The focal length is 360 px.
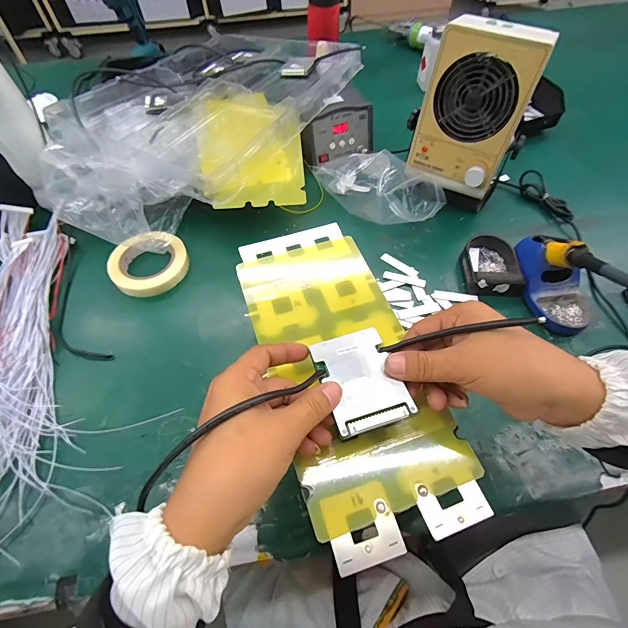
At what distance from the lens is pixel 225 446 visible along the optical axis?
0.218 meters

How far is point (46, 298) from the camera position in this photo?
0.527 m

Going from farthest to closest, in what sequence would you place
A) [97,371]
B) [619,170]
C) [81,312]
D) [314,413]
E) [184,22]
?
1. [184,22]
2. [619,170]
3. [81,312]
4. [97,371]
5. [314,413]

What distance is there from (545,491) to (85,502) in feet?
1.648

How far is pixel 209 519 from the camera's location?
0.654ft

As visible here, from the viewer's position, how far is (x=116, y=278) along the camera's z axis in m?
0.546

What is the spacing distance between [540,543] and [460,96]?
633mm

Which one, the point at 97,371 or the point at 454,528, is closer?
the point at 454,528

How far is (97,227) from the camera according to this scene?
1.712 feet

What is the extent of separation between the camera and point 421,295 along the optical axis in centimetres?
54.2

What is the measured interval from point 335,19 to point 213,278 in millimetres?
641

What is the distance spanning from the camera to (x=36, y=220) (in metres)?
0.596

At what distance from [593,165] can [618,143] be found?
0.075m

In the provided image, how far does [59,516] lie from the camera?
38.8cm

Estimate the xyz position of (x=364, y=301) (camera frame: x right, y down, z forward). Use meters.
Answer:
(0.051, -0.013, 0.373)

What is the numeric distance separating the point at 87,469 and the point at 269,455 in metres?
0.312

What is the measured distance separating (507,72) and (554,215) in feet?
0.860

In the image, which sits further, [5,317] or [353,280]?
[5,317]

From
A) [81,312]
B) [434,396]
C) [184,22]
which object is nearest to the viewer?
[434,396]

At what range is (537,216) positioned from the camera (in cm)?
63.2

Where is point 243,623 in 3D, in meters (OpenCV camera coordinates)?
(-0.094, 0.417, 0.490)

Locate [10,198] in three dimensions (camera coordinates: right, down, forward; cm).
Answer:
(-48.3, -18.4, 57.9)
